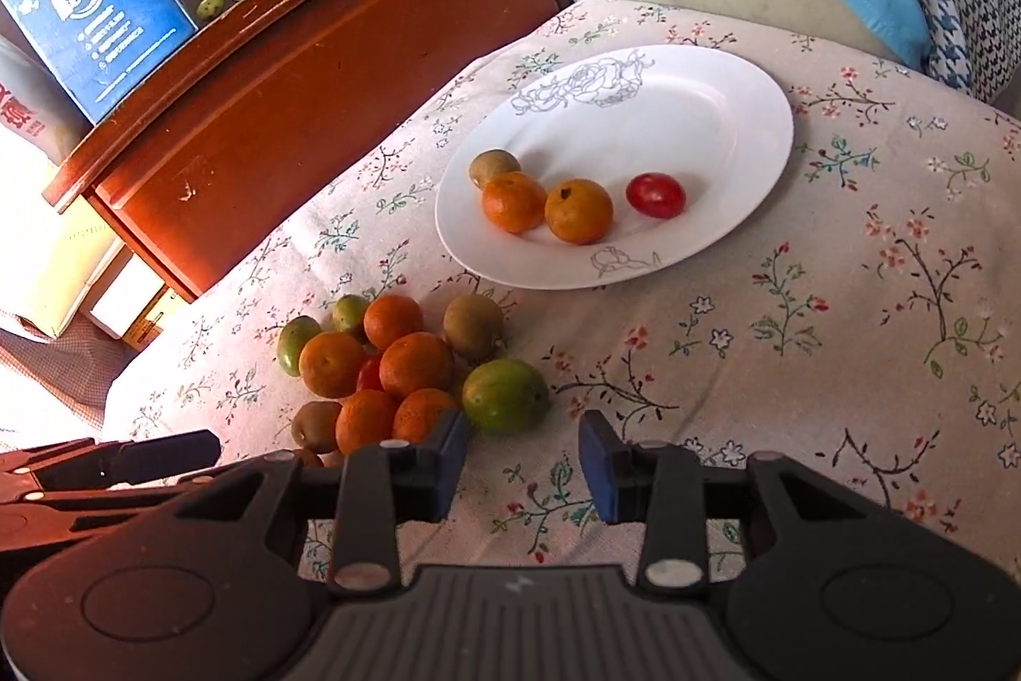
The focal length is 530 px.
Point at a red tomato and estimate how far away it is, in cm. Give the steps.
Position in the image: (652, 192)
Edge pixels: (656, 172), (656, 217)
Size in the image = 217 - 172 = 45 px
Physical size ~ 2.0 cm
Depth = focal length * physical size / size in the image = 530 * 2.0 / 45 = 23.6 cm
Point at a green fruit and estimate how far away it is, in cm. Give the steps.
Position in the image: (507, 391)
Edge pixels: (462, 395), (549, 395)
Size in the image = 549 - 462 = 87 px
Physical size ~ 3.3 cm
Depth = focal length * physical size / size in the image = 530 * 3.3 / 87 = 20.1 cm
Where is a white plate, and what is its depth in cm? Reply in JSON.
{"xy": [700, 115], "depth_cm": 27.0}
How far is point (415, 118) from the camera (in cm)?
42.1
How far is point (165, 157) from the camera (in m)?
0.337
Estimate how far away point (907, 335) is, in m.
0.156
